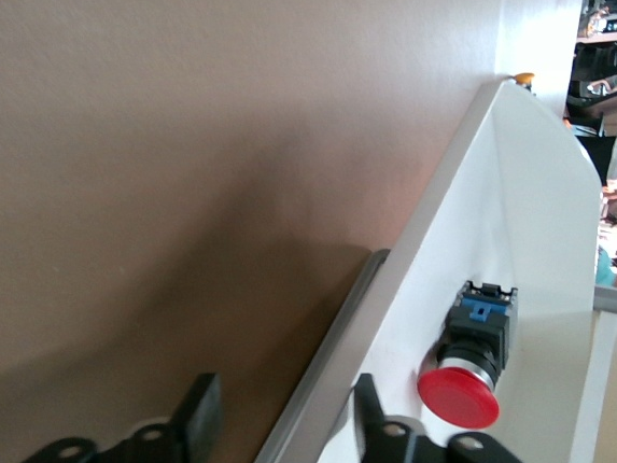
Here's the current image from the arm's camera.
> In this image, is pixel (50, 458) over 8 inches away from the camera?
No.
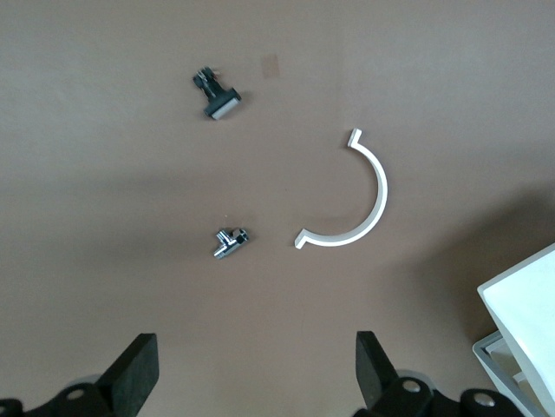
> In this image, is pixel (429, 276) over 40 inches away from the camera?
No.
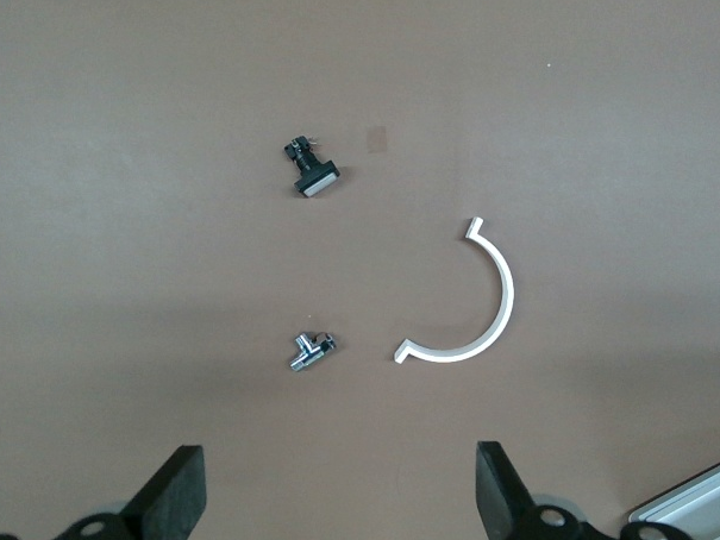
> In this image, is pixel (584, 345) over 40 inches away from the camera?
No.
